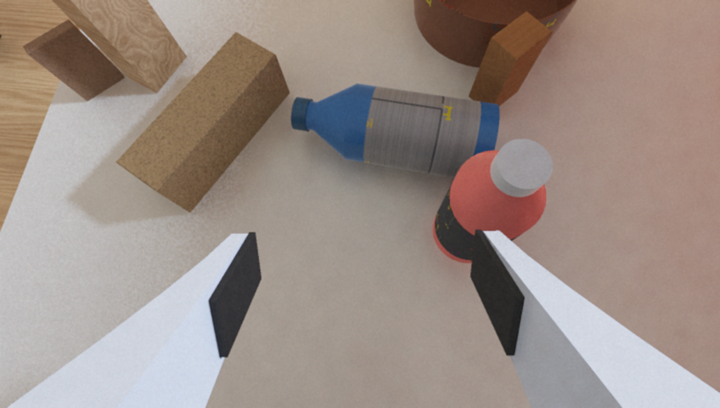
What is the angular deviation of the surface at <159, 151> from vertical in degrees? ~90°
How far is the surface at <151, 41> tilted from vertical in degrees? ~0°
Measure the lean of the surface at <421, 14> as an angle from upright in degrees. ~4°
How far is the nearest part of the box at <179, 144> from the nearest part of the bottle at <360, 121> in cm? ~3.2 cm
